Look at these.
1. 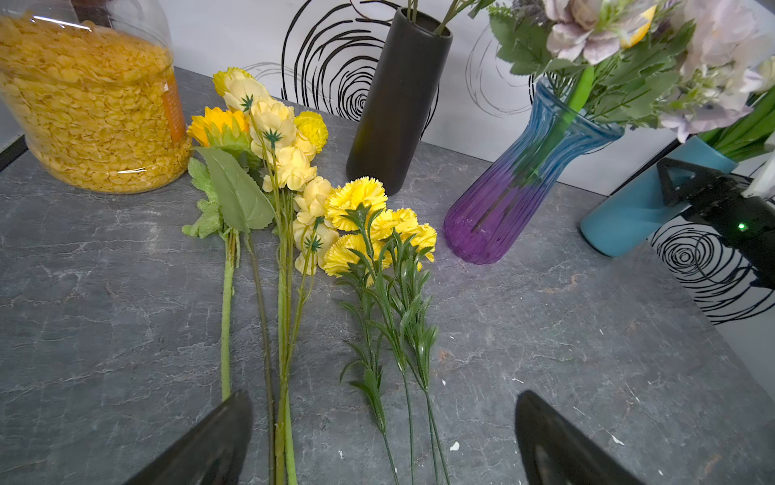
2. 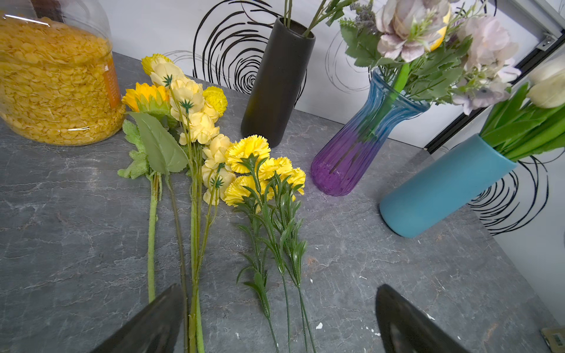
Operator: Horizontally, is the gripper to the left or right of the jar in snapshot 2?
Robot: Right
